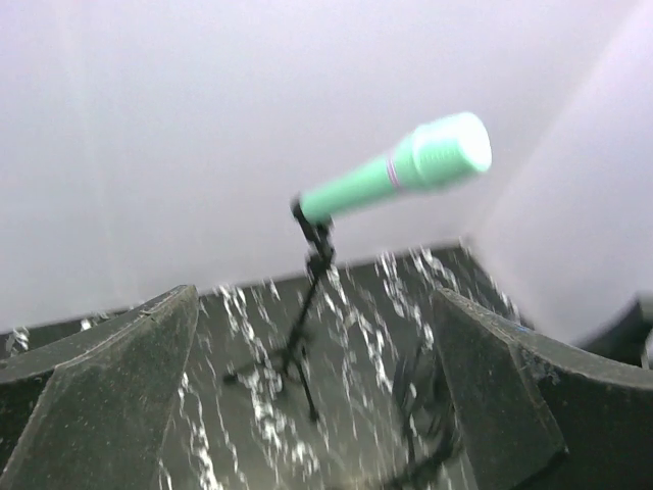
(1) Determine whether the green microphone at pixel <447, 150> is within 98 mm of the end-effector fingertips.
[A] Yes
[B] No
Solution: B
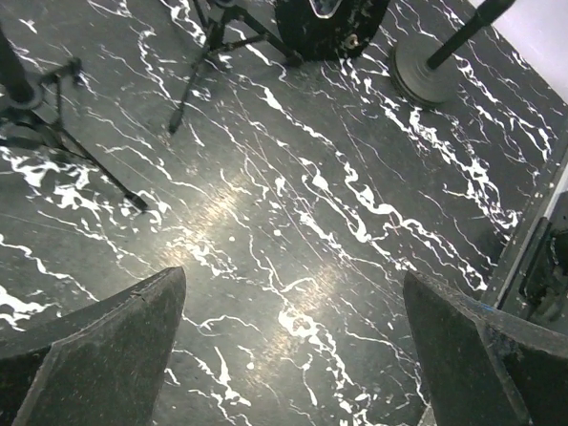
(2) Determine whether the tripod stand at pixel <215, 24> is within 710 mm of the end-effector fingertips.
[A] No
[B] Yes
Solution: B
